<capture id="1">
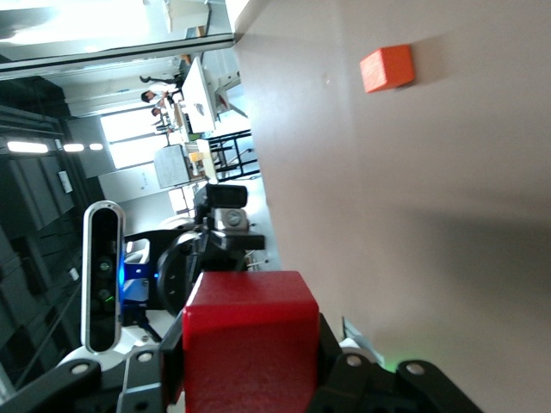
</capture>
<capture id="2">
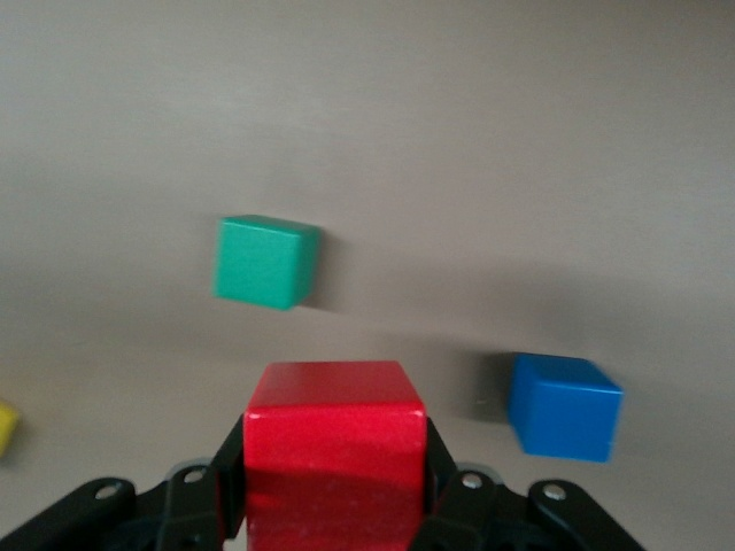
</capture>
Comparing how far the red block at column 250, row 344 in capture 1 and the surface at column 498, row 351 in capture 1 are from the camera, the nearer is the red block at column 250, row 344 in capture 1.
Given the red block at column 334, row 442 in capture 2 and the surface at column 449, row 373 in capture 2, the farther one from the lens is the surface at column 449, row 373 in capture 2.
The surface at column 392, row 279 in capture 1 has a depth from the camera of 64.6cm.
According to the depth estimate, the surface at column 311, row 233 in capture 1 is 99.6cm from the camera.
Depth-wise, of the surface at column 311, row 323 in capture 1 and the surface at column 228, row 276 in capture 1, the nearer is the surface at column 311, row 323 in capture 1.
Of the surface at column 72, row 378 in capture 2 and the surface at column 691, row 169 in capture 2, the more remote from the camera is the surface at column 72, row 378 in capture 2.
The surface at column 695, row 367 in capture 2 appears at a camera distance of 29.4cm.
